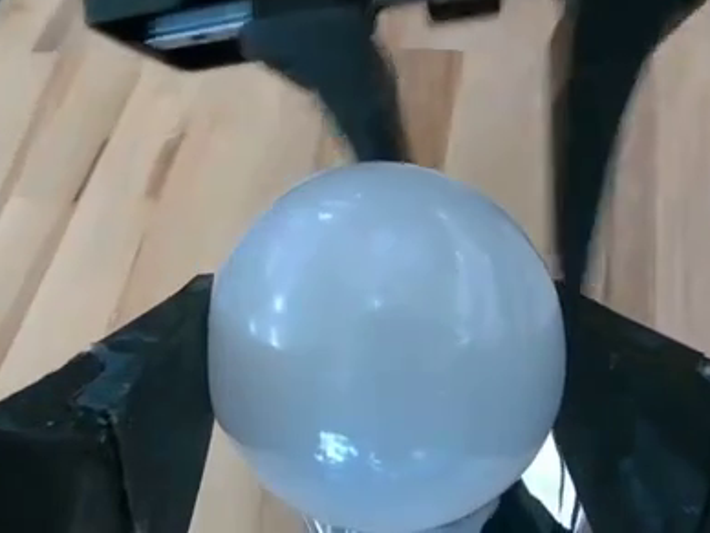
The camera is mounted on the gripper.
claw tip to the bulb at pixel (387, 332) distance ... 34 mm
